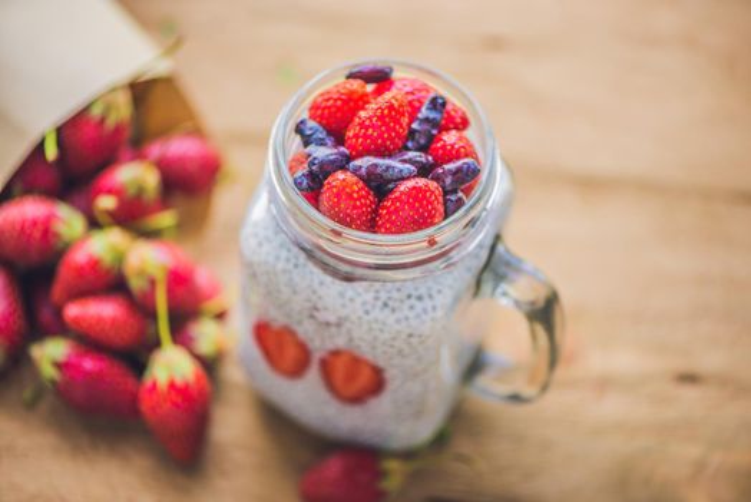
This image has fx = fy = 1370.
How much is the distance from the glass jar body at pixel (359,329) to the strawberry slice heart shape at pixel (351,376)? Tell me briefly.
Straight line: 3.0 centimetres.

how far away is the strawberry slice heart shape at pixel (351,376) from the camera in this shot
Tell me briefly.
Depth: 45.2 centimetres.

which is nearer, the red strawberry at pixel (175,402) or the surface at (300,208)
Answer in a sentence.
That's the surface at (300,208).

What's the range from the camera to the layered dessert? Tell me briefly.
Approximately 42.5 centimetres.

